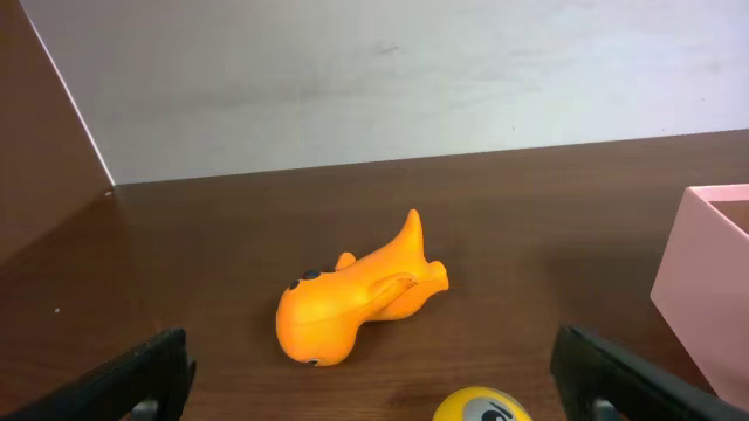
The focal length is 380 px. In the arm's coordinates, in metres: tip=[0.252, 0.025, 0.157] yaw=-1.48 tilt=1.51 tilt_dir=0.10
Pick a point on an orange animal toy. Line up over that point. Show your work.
Orange animal toy: pixel (350, 310)
Going straight down, the gripper lands: below the image
Error right in the image ≈ -0.033 m
Error up in the image ≈ 0.137 m
Image right, in the arm's axes = (cos(yaw), sin(yaw)) = (cos(-1.48), sin(-1.48)) = (0.091, -0.996)
Image up, in the arm's axes = (-sin(yaw), cos(yaw)) = (0.996, 0.091)
Move = error right · image right + error up · image up = -0.033 · (0.091, -0.996) + 0.137 · (0.996, 0.091) = (0.133, 0.045) m
Goal = tip + move = (0.252, 0.025) + (0.133, 0.045) = (0.385, 0.070) m
Length of the move = √(0.133² + 0.045²) = 0.140 m
Lined up already (within 0.02 m)? 0.140 ≥ 0.02, so no
